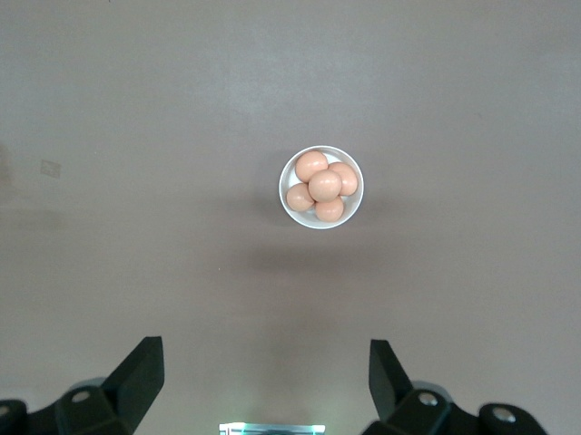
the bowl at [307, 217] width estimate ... 0.121 metres
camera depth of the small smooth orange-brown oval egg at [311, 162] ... 0.486 metres
